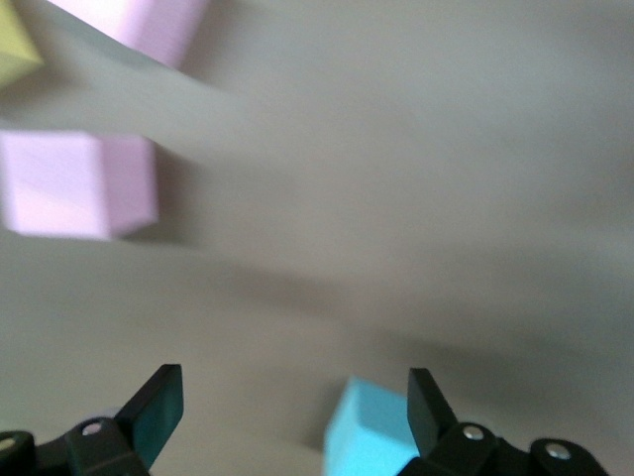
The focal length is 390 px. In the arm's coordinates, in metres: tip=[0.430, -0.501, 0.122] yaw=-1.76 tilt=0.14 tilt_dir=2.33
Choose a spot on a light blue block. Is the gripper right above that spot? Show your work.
Light blue block: pixel (369, 441)
Where the gripper would land: (320, 291)
Gap right in the image ≈ 0.035 m
Gap up in the image ≈ -0.082 m
Image right, in the arm's axes = (cos(yaw), sin(yaw)) = (cos(-1.76), sin(-1.76)) = (-0.188, -0.982)
Image up, in the arm's axes = (-sin(yaw), cos(yaw)) = (0.982, -0.188)
Move = gap right × image right + gap up × image up = 0.035 × (-0.188, -0.982) + (-0.082) × (0.982, -0.188) = (-0.087, -0.019) m
New position = tip + move = (0.430, -0.501) + (-0.087, -0.019) = (0.343, -0.520) m
Length of the move = √((-0.087)² + (-0.019)²) = 0.089 m
Lined up (within 0.02 m)? 0.089 ≥ 0.02, so no
